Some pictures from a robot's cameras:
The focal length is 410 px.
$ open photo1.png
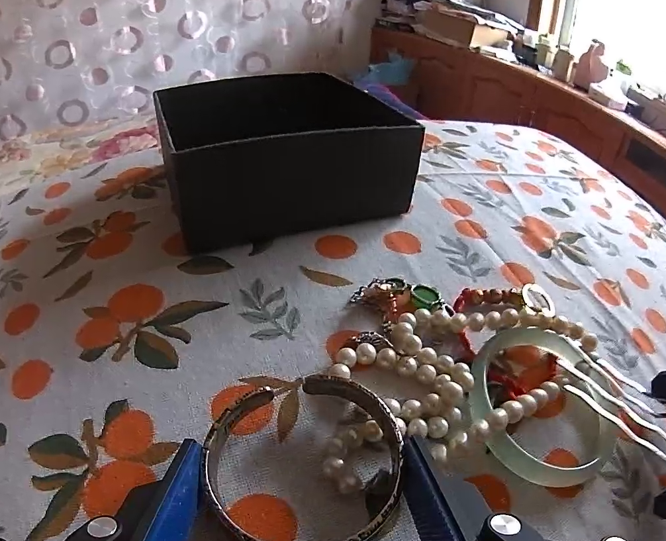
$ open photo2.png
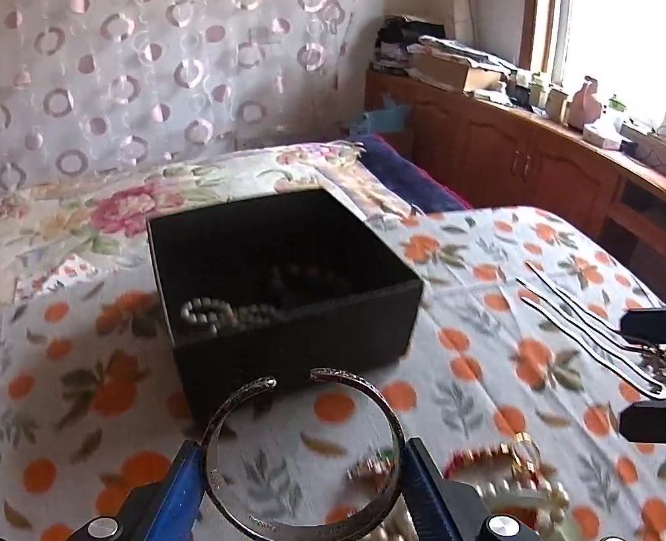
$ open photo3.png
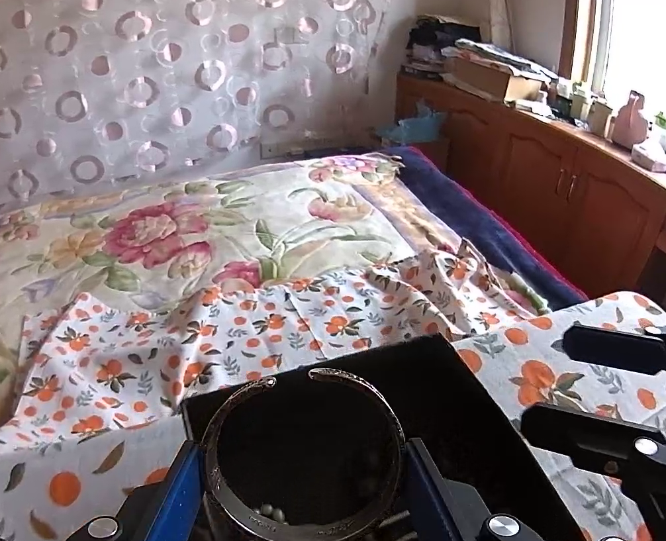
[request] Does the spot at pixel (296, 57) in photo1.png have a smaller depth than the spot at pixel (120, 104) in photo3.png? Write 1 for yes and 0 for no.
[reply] 0
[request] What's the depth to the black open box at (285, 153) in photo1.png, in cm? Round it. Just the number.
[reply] 18
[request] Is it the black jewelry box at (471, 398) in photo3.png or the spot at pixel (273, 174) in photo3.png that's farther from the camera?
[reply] spot at pixel (273, 174) in photo3.png
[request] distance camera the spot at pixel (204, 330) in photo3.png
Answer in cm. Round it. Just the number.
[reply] 63
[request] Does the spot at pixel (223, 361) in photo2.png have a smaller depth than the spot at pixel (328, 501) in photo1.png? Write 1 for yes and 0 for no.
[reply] 0
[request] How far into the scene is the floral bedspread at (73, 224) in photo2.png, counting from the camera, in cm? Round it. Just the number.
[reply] 93
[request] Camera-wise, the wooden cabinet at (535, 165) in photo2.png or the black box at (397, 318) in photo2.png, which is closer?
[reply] black box
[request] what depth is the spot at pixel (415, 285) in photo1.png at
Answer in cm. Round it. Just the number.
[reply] 19
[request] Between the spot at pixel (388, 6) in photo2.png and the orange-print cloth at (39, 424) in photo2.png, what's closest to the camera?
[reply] orange-print cloth at (39, 424) in photo2.png
